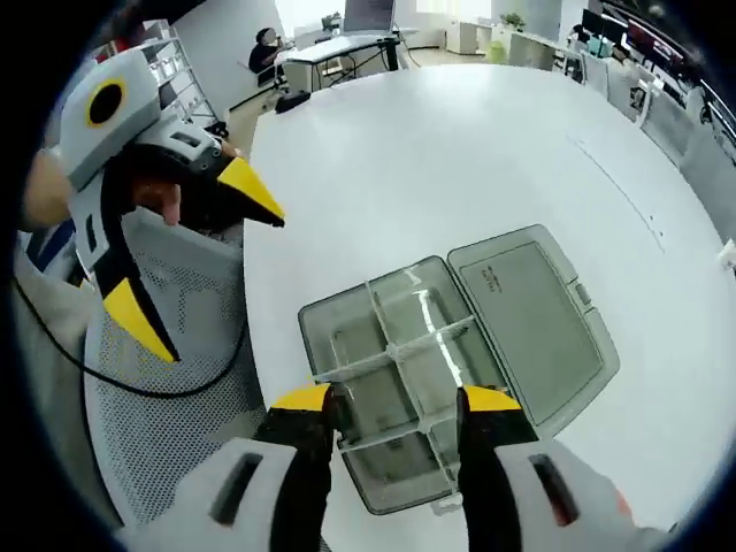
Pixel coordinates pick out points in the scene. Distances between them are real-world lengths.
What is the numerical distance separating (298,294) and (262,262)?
7.0cm

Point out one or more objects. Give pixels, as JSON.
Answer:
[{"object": "grey mesh chair", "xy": [173, 380]}]

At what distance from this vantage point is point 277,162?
0.347 meters

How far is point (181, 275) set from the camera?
19.7cm

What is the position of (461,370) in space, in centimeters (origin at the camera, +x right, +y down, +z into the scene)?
(6.2, 7.4, 18.1)

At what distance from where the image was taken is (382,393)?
0.181 metres

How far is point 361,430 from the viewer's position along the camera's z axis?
168 millimetres

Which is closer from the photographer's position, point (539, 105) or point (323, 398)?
point (323, 398)

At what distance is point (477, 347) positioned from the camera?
18.1 centimetres

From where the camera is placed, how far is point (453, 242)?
0.233 m

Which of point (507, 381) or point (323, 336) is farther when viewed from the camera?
point (323, 336)

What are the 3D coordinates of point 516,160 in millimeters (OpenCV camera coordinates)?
(188, -170, 278)

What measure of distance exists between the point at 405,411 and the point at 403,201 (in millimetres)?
214

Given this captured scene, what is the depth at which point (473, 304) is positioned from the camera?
0.168 metres

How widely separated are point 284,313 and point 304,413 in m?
0.161

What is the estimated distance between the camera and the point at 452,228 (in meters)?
0.240

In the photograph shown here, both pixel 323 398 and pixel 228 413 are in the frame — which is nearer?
pixel 323 398

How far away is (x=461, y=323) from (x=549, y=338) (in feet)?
0.289
